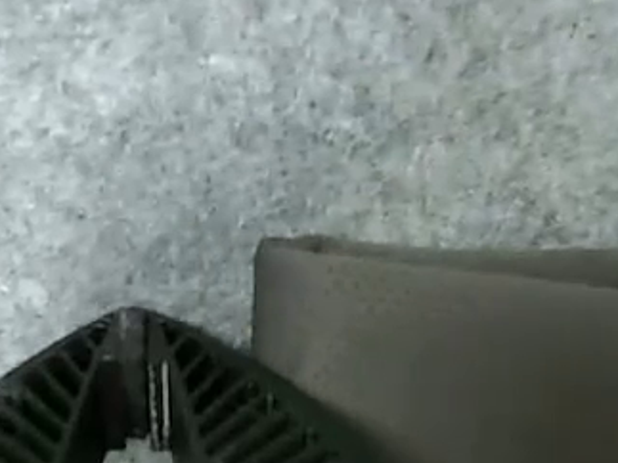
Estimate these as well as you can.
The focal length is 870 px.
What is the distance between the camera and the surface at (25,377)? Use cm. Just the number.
10.5
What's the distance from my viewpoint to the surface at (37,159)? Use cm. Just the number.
11.2
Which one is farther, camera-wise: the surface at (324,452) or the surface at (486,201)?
surface at (486,201)
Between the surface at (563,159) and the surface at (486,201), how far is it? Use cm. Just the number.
1.2
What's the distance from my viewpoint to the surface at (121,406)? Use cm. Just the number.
11.5
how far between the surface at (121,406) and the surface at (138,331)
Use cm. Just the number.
1.0
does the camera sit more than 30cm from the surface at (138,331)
no
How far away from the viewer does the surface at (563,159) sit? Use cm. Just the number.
12.5
